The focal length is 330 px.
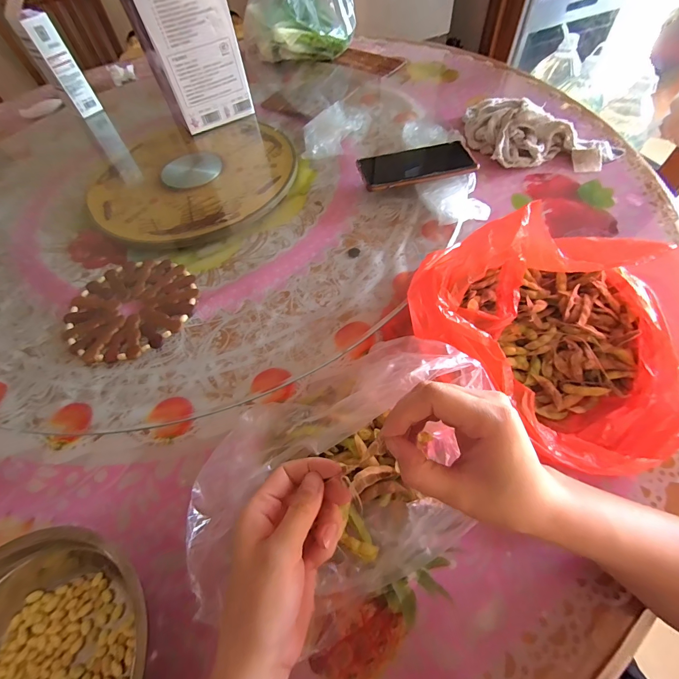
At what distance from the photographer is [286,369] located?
0.36 m

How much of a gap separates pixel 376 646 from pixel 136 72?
1.18 meters

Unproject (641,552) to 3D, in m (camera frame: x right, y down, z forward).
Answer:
(0.183, 0.129, 0.201)

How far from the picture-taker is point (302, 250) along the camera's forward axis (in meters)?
0.45

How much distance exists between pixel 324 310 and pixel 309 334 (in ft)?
0.12

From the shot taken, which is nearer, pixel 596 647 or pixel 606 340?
pixel 596 647

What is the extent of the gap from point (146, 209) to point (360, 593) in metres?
0.55

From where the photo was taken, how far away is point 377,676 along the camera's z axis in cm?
23.6

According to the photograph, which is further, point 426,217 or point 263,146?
point 263,146

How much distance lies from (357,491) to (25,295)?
49.6cm

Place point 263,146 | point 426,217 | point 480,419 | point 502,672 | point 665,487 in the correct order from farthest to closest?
point 263,146 > point 426,217 > point 665,487 > point 502,672 > point 480,419

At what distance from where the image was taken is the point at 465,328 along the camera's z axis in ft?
0.95

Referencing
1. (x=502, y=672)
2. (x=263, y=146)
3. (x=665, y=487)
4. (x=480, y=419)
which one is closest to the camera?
(x=480, y=419)

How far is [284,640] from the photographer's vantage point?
184 mm

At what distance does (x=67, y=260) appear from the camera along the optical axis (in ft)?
1.54

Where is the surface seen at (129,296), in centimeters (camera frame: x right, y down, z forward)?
(-26.7, -5.4, 42.1)

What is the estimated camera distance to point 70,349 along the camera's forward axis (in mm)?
382

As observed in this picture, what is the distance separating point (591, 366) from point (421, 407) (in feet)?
0.75

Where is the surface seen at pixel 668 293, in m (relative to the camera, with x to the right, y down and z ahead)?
(0.328, -0.046, 0.330)

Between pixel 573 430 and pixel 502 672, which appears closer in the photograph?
pixel 502 672

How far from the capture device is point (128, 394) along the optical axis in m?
0.36

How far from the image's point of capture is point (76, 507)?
1.013 ft

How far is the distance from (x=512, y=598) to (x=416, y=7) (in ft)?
8.43
